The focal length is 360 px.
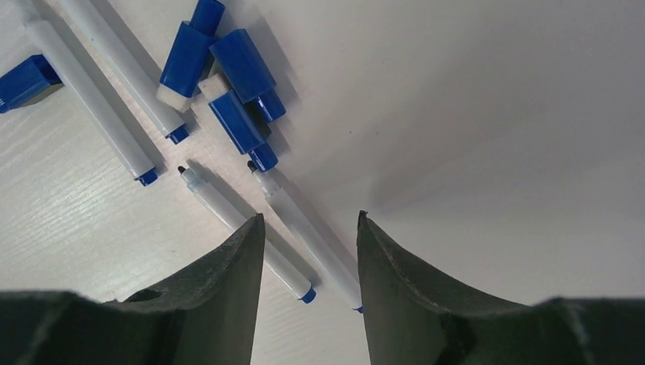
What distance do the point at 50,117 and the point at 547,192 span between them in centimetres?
21.0

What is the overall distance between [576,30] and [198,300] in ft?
0.47

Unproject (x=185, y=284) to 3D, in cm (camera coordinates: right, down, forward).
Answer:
(-3.0, 2.3, 8.0)

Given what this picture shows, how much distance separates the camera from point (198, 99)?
0.470 ft

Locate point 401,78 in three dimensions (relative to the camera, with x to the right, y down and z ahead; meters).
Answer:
(0.029, -0.038, 0.133)

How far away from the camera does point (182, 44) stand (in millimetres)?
125

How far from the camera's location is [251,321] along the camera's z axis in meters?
0.11

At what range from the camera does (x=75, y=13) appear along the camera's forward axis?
0.424 feet

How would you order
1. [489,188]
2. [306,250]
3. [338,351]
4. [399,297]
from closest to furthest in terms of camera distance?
[399,297], [489,188], [306,250], [338,351]

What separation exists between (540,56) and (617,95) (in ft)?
0.10

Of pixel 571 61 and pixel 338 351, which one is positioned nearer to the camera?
pixel 571 61

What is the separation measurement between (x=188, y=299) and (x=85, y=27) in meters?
0.12

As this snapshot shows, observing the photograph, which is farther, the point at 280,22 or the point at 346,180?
the point at 346,180

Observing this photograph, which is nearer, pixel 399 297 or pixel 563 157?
pixel 399 297

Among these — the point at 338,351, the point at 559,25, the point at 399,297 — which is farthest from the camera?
the point at 338,351

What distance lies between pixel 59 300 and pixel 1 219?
0.20m

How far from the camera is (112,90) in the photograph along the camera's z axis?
144mm

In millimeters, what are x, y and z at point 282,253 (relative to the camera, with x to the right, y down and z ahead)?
(-19, 33, 169)

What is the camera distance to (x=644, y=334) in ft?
0.11

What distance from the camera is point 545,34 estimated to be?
0.405 ft

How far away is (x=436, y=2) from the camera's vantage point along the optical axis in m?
0.12

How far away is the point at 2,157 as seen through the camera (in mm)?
163

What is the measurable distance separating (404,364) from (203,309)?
0.136 feet
